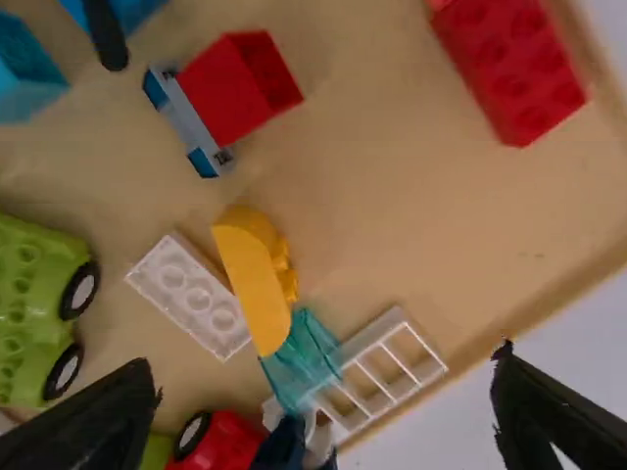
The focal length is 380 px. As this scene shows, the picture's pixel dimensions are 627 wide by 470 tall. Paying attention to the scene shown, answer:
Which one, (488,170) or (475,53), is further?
(488,170)

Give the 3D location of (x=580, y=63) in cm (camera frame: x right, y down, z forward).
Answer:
(11.1, -7.6, 16.3)

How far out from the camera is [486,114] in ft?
0.554

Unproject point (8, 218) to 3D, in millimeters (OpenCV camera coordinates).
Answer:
(-137, -9, 166)

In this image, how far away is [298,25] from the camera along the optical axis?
6.29 inches

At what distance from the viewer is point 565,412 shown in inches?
2.63

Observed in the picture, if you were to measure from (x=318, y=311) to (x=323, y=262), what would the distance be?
28 millimetres

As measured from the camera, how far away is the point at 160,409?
0.721 feet

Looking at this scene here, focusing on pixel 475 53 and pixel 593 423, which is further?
pixel 475 53

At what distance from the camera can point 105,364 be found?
0.210 meters

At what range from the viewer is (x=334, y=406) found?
21.0cm

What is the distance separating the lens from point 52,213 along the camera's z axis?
0.600ft

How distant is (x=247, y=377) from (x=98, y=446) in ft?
0.476

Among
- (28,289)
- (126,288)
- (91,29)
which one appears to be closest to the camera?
(91,29)

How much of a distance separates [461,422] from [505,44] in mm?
205

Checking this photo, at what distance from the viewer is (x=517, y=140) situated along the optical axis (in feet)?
0.533

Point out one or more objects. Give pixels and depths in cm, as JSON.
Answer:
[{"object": "teal block", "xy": [304, 364], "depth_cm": 18.7}, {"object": "white brick", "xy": [192, 296], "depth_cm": 18.4}, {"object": "yellow curved block", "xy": [253, 284], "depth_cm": 16.2}]

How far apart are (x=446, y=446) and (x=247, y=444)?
12.4 cm
